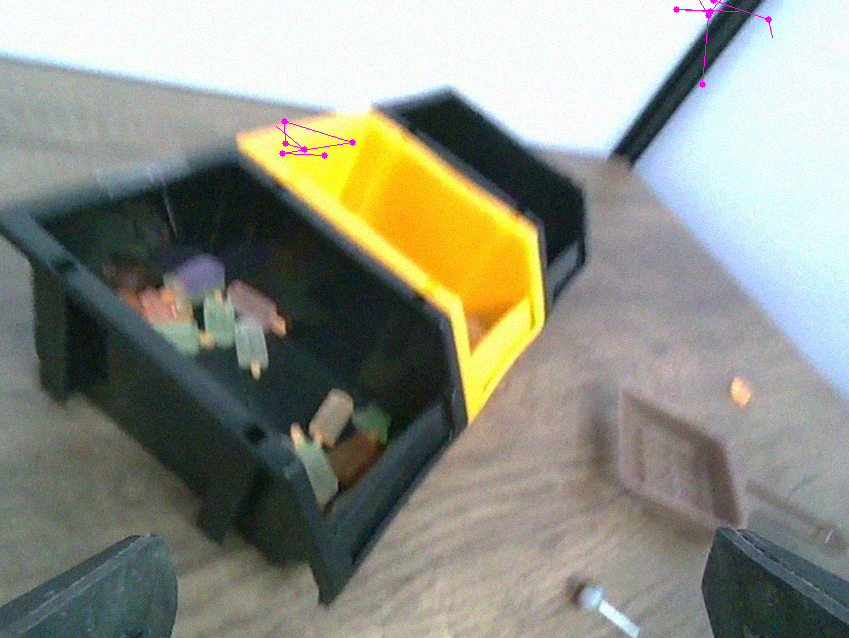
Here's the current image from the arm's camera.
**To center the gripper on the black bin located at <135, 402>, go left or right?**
Left

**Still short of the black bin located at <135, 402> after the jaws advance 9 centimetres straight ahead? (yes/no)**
Yes

